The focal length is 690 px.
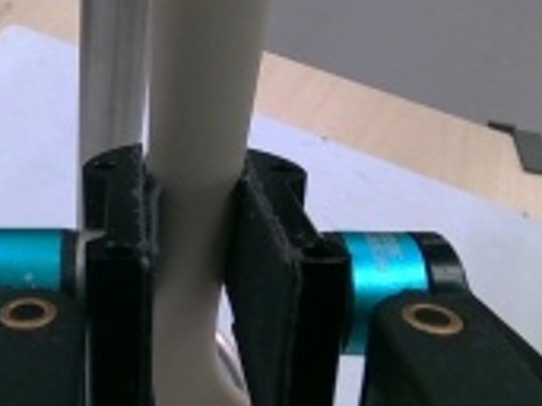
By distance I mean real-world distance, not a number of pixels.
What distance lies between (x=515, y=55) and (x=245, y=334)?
1.97m

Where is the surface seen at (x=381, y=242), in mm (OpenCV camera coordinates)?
(12, 5, 85)

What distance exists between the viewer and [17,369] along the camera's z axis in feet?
0.19

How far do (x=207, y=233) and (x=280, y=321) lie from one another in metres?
0.02

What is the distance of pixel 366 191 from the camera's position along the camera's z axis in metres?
0.45

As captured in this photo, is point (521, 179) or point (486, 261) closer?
point (486, 261)

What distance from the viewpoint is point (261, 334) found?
8.7 centimetres

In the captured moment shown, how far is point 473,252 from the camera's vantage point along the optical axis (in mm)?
430

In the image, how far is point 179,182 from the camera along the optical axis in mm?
95

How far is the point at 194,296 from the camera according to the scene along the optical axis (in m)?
0.10

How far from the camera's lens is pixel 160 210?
98 millimetres

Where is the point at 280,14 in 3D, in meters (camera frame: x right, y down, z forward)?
(0.020, -0.507, 1.877)

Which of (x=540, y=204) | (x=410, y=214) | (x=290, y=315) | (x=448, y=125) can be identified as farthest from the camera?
(x=448, y=125)

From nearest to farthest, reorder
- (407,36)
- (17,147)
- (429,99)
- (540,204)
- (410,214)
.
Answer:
1. (17,147)
2. (410,214)
3. (540,204)
4. (429,99)
5. (407,36)

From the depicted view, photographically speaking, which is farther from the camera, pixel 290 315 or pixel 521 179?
pixel 521 179

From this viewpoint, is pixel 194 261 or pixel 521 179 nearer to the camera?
pixel 194 261

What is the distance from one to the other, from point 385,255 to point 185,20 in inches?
1.42

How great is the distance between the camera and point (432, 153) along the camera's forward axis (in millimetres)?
512

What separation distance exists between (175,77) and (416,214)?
370 millimetres

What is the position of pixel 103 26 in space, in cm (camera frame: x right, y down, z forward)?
(-4.0, -4.2, 15.8)

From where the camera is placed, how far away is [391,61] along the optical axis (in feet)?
5.90

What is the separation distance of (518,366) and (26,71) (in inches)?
17.83

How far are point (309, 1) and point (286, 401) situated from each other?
1957 millimetres
